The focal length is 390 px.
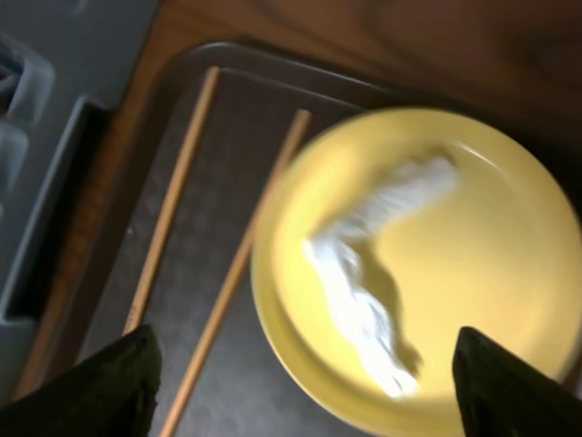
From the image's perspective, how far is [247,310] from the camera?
9.90 inches

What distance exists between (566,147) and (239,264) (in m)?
0.217

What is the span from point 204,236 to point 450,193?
0.517ft

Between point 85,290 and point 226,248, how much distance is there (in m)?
0.101

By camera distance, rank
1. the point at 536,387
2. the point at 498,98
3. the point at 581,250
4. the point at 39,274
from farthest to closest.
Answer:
the point at 39,274
the point at 498,98
the point at 581,250
the point at 536,387

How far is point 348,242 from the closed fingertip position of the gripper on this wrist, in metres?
0.152

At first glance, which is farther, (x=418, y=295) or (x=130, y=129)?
(x=130, y=129)

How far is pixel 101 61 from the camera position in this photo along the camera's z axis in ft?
0.841

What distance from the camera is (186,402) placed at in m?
0.251

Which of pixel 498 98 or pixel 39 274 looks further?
pixel 39 274

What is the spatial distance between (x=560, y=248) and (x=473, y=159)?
6.8 cm

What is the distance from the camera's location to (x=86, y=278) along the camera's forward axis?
268 mm

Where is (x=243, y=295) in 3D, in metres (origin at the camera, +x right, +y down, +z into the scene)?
(-0.030, 0.049, 0.253)

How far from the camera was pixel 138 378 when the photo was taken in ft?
0.280

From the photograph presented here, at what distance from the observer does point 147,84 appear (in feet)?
0.912

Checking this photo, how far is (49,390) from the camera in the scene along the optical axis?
0.211ft

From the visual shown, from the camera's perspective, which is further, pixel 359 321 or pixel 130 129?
pixel 130 129

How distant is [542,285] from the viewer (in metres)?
0.216

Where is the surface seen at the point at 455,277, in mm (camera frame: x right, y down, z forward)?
(98, 35, 232)

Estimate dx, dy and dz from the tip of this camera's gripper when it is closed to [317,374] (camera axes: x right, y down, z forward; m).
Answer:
(0.013, 0.058, 0.139)

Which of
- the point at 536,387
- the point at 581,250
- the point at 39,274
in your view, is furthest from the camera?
the point at 39,274

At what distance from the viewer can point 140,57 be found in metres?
0.283

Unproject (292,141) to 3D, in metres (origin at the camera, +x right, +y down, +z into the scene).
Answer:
(0.001, -0.050, 0.258)

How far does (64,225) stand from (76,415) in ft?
0.801

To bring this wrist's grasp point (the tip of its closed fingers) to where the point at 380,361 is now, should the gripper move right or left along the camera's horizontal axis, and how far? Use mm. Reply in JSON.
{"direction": "right", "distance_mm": 51}

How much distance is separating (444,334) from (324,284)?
7.7cm

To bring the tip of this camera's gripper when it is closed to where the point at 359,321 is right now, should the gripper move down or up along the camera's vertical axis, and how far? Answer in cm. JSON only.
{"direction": "down", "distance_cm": 2.5}
